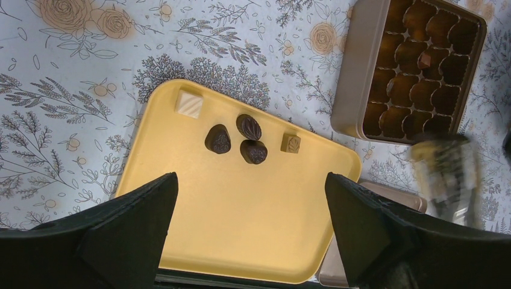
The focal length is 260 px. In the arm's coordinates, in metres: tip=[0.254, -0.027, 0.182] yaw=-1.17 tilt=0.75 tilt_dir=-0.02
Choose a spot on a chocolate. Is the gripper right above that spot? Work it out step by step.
Chocolate: pixel (217, 141)
Going straight down, the gripper lands at: (203, 135)
Gap right in the picture: about 0.013 m
Gap up in the picture: about -0.005 m
Picture right, in the arm's axes = (cos(yaw), sin(yaw)) = (cos(-1.17), sin(-1.17)) = (0.390, -0.921)
Picture up, in the arm's axes = (-sin(yaw), cos(yaw)) = (0.921, 0.390)
Move = gap right * picture right + gap up * picture up = 0.013 * (0.390, -0.921) + (-0.005) * (0.921, 0.390) = (0.000, -0.014) m
Target = tip + move = (0.254, -0.027) + (0.000, -0.014) = (0.254, -0.041) m
Length of the move = sqrt(0.000^2 + (-0.014)^2) = 0.014 m
Lined up (within 0.02 m)? 0.014 < 0.02, so yes
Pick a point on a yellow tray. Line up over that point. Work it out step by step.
Yellow tray: pixel (250, 231)
Going straight down, the gripper lands at: (203, 135)
Gap right in the picture: about 0.060 m
Gap up in the picture: about -0.137 m
Picture right, in the arm's axes = (cos(yaw), sin(yaw)) = (cos(-1.17), sin(-1.17)) = (0.390, -0.921)
Picture up, in the arm's axes = (-sin(yaw), cos(yaw)) = (0.921, 0.390)
Move = gap right * picture right + gap up * picture up = 0.060 * (0.390, -0.921) + (-0.137) * (0.921, 0.390) = (-0.103, -0.109) m
Target = tip + move = (0.254, -0.027) + (-0.103, -0.109) = (0.151, -0.136) m
Length of the move = sqrt((-0.103)^2 + (-0.109)^2) = 0.150 m
Lined up already (within 0.02 m)? 0.150 >= 0.02, so no
